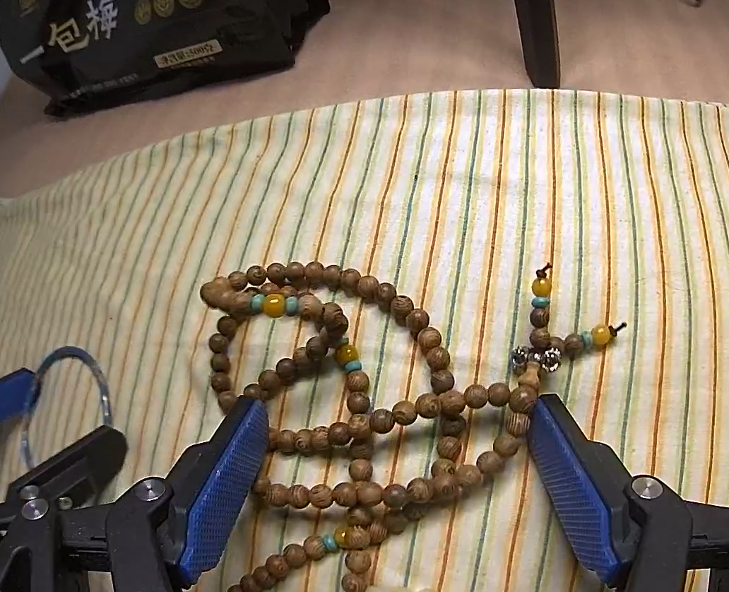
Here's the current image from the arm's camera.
The spot at 212,160 appears at a camera distance of 18 cm.
Along the camera's viewing axis, the spot at 167,95 is 22 cm out.
The distance from the camera to the spot at 458,140 is 15 cm.
Seen from the camera, the spot at 109,297 lies at a depth of 17 cm.
The spot at 405,573 is at a depth of 10 cm.
The straight-line distance between the spot at 579,215 and the spot at 167,95 is 23 cm.
